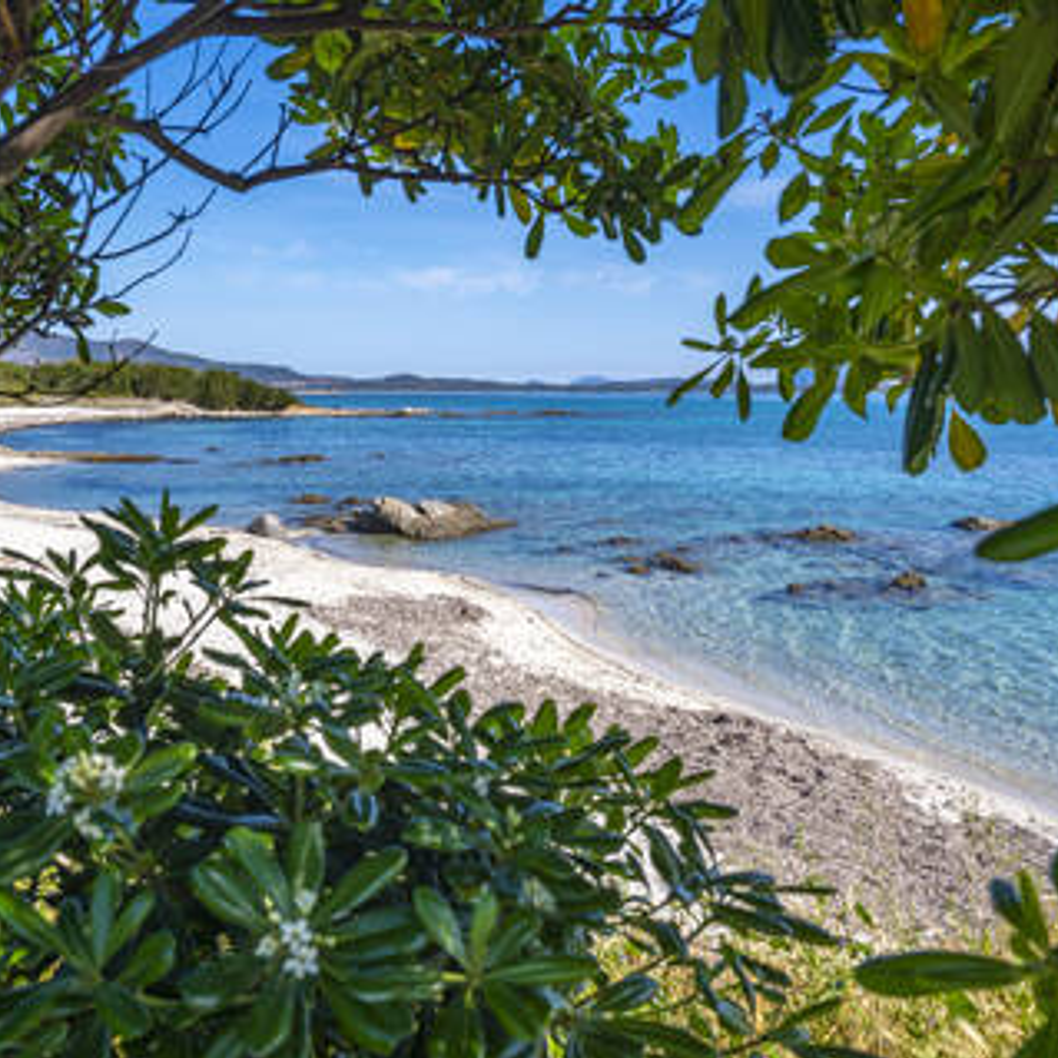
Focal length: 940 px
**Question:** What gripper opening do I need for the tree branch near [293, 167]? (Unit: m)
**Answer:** 0.042 m

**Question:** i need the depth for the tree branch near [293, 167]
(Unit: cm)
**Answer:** 295.9 cm

